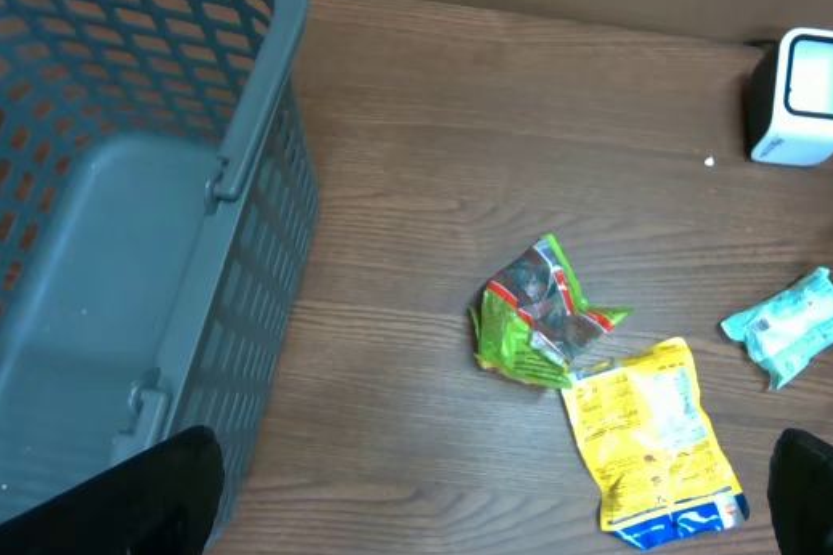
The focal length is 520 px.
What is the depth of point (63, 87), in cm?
43.1
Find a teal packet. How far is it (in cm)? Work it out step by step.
Pixel: (792, 326)
Opposite edges: (776, 296), (815, 355)
Size in the image = √((815 − 776)² + (355 − 296)²) = 71 px
Physical size ≈ 6.6 cm
Distance from the camera = focal length × physical size ÷ size in the image = 520 × 6.6 ÷ 71 = 48.3 cm
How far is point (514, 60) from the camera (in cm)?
60.8
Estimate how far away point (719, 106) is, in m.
0.615
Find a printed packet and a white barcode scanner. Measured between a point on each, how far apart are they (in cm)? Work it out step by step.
Printed packet: at (655, 461), depth ≈ 47.8 cm
White barcode scanner: at (801, 89), depth ≈ 54.6 cm
Gap in the image plane ≈ 40.8 cm
Depth gap = 54.6 − 47.8 = 6.8 cm
Straight-line distance = √(gap in the image plane² + depth gap²) = √(40.8² + 6.8²) = 41.4 cm
